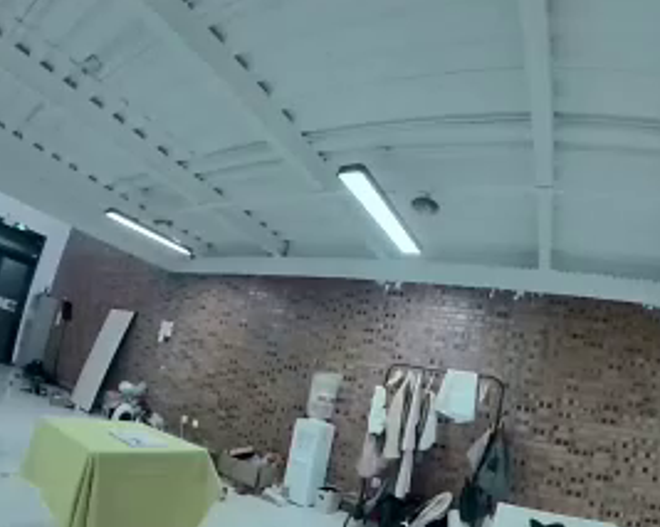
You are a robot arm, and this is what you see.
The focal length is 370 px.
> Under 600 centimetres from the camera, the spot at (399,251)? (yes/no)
Yes.
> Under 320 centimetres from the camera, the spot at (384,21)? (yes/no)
Yes.
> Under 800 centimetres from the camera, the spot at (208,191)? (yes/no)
Yes.
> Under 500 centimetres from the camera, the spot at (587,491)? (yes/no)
Yes.
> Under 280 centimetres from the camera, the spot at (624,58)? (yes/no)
Yes.
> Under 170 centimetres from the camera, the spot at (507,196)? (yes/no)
No.
